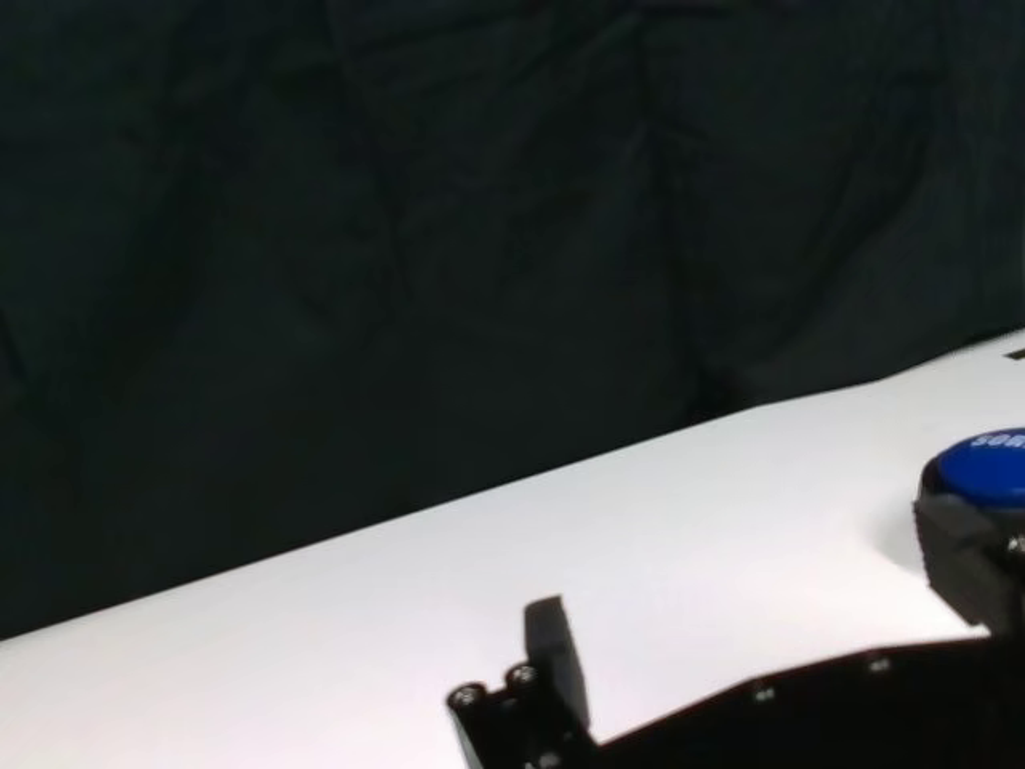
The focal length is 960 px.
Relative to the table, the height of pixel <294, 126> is 23 centimeters.
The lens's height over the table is 21 centimeters.
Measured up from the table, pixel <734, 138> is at 17 centimeters.
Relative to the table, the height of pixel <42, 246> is 21 centimeters.
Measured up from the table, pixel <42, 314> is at 17 centimeters.
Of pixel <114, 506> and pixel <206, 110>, pixel <206, 110> is higher.
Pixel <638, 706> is 0 centimeters above the table.
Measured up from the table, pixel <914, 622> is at 0 centimeters.
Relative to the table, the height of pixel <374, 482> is 3 centimeters.
